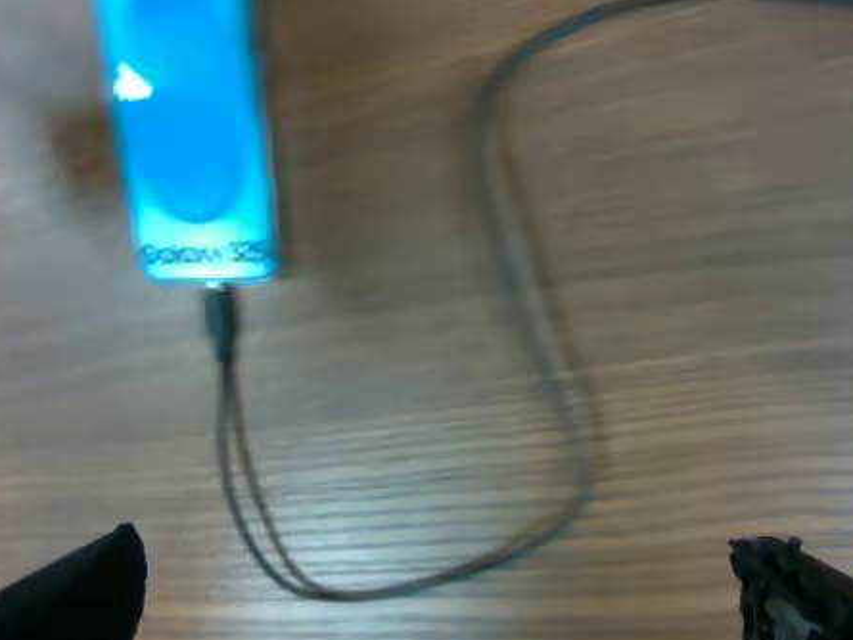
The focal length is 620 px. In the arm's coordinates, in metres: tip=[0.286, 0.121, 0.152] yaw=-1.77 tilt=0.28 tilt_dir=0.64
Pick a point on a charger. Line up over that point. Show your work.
Charger: pixel (551, 386)
Spot straight below the gripper: (532, 328)
Gap right in the picture: about 0.008 m
Gap up in the picture: about -0.024 m
Picture right, in the arm's axes = (cos(yaw), sin(yaw)) = (cos(-1.77), sin(-1.77)) = (-0.198, -0.980)
Picture up, in the arm's axes = (-sin(yaw), cos(yaw)) = (0.980, -0.198)
Move = gap right * picture right + gap up * picture up = 0.008 * (-0.198, -0.980) + (-0.024) * (0.980, -0.198) = (-0.025, -0.003) m
Goal = tip + move = (0.286, 0.121) + (-0.025, -0.003) = (0.261, 0.118) m
Length of the move = sqrt((-0.025)^2 + (-0.003)^2) = 0.025 m
Lined up before the move (within 0.02 m)? 0.025 >= 0.02, so no
